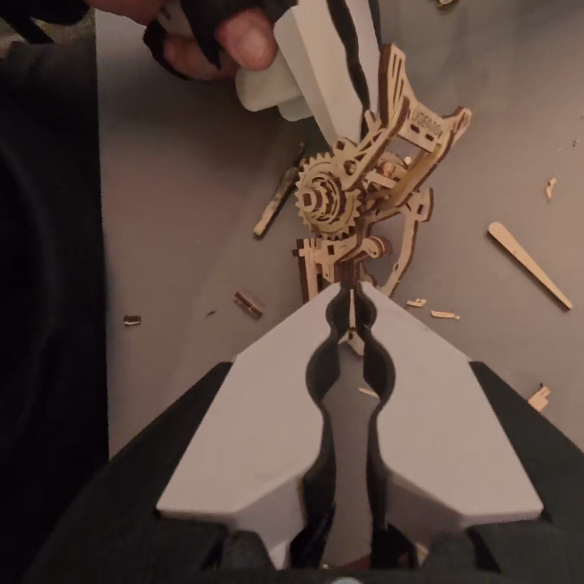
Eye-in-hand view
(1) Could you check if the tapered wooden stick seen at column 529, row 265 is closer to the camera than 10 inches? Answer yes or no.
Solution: yes
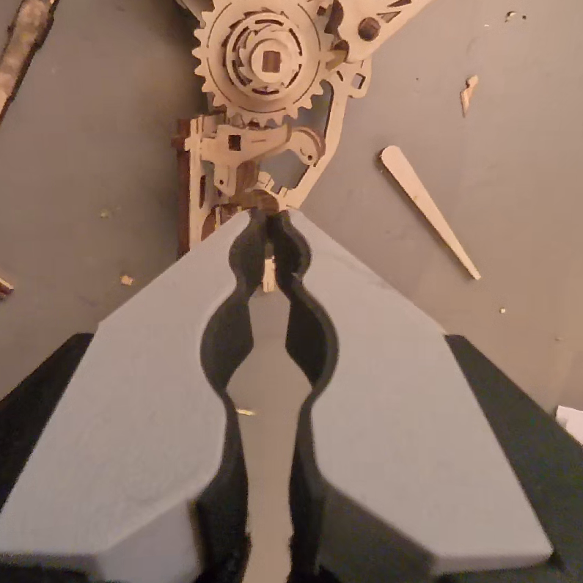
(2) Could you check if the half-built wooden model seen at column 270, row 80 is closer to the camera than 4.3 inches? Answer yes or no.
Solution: no
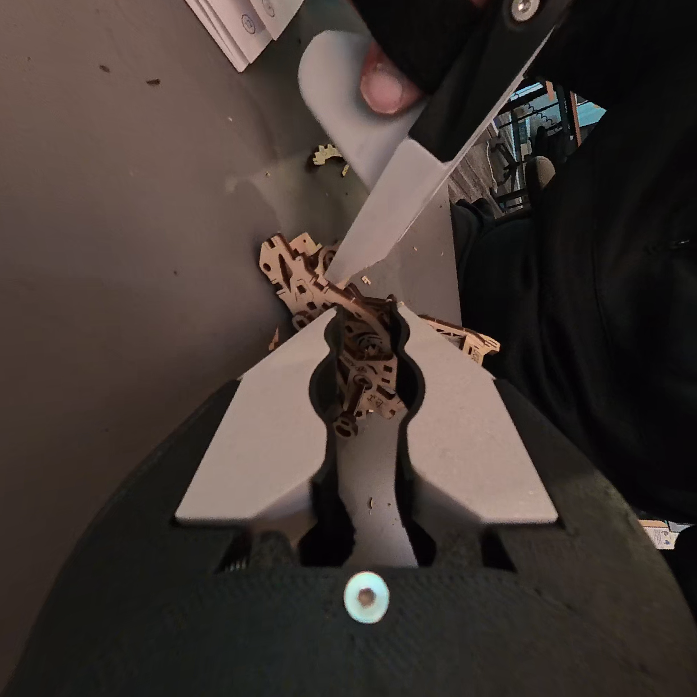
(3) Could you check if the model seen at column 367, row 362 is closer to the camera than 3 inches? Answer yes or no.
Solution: no
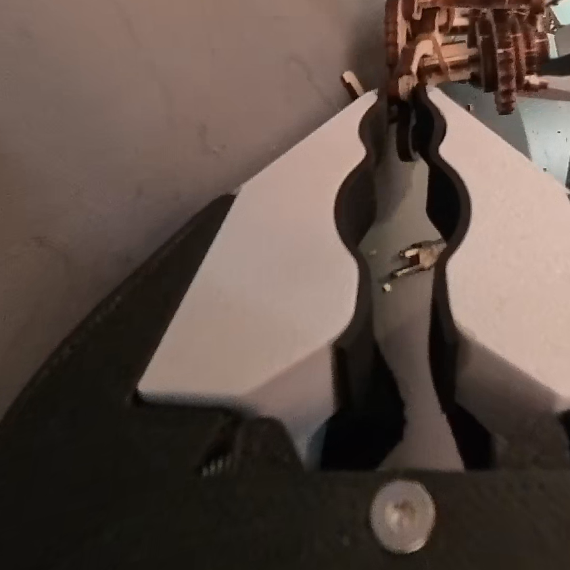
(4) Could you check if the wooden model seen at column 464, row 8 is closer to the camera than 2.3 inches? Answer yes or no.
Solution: no
